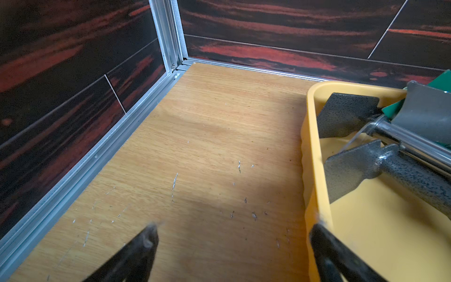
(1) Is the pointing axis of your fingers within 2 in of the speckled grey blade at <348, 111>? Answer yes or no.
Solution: No.
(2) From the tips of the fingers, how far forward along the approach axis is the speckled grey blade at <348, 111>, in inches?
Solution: 5.5 in.
